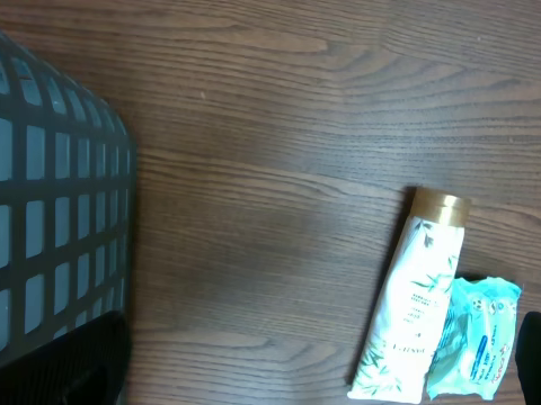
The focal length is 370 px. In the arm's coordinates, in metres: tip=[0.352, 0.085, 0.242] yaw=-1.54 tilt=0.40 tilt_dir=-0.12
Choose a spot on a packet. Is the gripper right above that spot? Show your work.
Packet: pixel (470, 360)
Where the gripper would land: (300, 224)
Gap right in the image: about 0.154 m
Gap up in the image: about -0.120 m
Image right, in the arm's axes = (cos(yaw), sin(yaw)) = (cos(-1.54), sin(-1.54)) = (0.031, -1.000)
Image up, in the arm's axes = (-sin(yaw), cos(yaw)) = (1.000, 0.031)
Move = gap right * image right + gap up * image up = 0.154 * (0.031, -1.000) + (-0.120) * (1.000, 0.031) = (-0.115, -0.158) m
New position = tip + move = (0.352, 0.085) + (-0.115, -0.158) = (0.237, -0.073) m
Distance to move = sqrt((-0.115)^2 + (-0.158)^2) = 0.195 m
Lined up (within 0.02 m)? 0.195 >= 0.02, so no
